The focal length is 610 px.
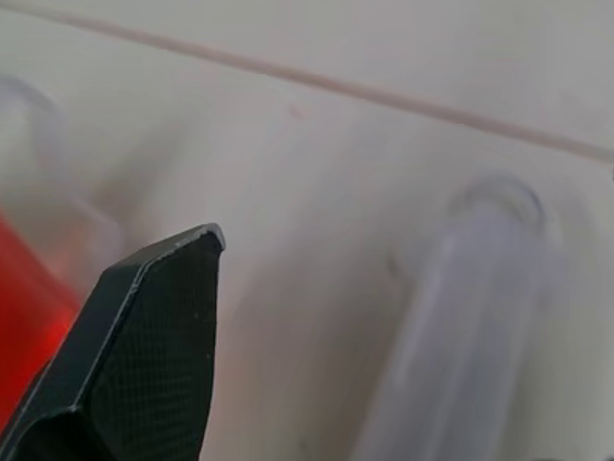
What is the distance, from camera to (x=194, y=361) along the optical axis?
8.8 centimetres

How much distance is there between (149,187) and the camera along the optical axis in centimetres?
22.7

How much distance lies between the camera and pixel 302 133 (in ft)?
0.772

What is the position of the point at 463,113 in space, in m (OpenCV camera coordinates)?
(0.060, -0.045, 0.228)

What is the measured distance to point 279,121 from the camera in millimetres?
242

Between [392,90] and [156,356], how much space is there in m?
0.185

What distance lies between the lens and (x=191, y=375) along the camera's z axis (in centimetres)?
8.6

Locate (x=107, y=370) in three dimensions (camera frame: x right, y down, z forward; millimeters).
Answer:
(-21, 15, 67)

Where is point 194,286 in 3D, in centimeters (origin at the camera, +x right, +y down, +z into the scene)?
(-1.7, 0.8, 9.4)

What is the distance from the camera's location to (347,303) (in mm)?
181

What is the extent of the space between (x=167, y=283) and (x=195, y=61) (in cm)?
20.9

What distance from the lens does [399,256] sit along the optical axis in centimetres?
18.9

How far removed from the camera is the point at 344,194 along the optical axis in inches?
8.27

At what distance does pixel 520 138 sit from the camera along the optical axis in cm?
21.8
